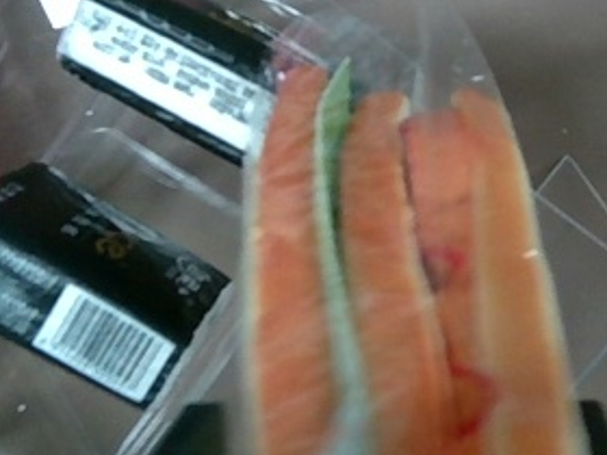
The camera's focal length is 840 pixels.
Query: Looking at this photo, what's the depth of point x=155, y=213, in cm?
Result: 37.5 centimeters from the camera.
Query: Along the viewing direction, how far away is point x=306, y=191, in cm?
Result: That's 15.3 centimeters.
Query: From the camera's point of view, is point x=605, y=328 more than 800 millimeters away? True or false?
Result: false
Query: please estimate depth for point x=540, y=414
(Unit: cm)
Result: It's roughly 11.3 centimeters from the lens.
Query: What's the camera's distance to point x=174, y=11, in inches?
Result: Approximately 8.4 inches.
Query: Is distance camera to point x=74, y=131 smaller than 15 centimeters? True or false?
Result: false
